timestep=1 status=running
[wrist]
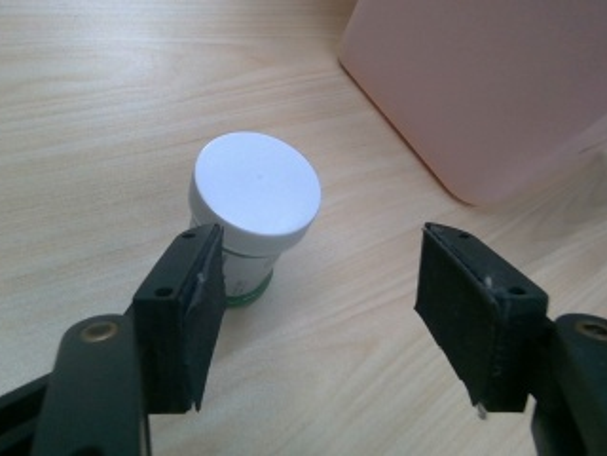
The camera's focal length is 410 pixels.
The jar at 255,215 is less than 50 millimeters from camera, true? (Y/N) N.
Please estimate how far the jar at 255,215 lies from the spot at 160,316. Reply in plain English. The spot at 160,316 lies at a distance from the jar at 255,215 of about 52 millimeters.
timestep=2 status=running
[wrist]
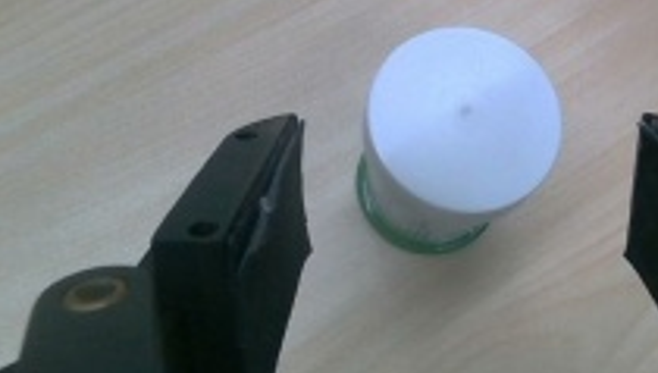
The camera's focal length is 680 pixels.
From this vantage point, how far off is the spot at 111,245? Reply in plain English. The distance between the camera and the spot at 111,245 comes out to 181 millimeters.
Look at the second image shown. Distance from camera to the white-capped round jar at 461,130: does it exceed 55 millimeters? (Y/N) Y.
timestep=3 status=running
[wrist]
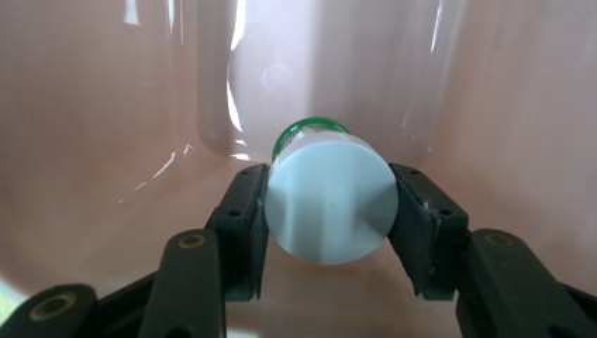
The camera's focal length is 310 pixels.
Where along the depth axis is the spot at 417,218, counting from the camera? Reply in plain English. The distance between the camera and the spot at 417,218 comes out to 78 millimeters.
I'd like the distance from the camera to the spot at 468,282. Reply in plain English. The camera sees the spot at 468,282 at a depth of 68 millimeters.
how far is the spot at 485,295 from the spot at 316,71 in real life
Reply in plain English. Measured point to point, the spot at 316,71 and the spot at 485,295 are 139 millimeters apart.
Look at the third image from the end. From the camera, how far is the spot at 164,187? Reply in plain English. The camera is separated from the spot at 164,187 by 173 millimeters.
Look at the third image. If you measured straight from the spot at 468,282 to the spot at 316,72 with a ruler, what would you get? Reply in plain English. Measured in 3D, the distance from the spot at 468,282 to the spot at 316,72 is 132 millimeters.
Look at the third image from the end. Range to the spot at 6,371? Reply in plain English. Looking through the camera, the spot at 6,371 is about 119 millimeters away.
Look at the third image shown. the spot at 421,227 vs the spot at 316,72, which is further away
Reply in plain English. In terms of distance to the camera, between the spot at 421,227 and the spot at 316,72 the larger belongs to the spot at 316,72.
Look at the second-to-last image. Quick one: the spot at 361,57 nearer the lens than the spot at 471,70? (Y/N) N.
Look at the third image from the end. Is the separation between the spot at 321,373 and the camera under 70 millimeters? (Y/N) N.
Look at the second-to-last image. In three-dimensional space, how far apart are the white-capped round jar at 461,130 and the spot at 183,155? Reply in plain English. The Euclidean distance from the white-capped round jar at 461,130 to the spot at 183,155 measures 85 millimeters.
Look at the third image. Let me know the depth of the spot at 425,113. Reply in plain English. The spot at 425,113 sits 176 millimeters from the camera.
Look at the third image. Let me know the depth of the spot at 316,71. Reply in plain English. The spot at 316,71 lies at roughly 169 millimeters from the camera.
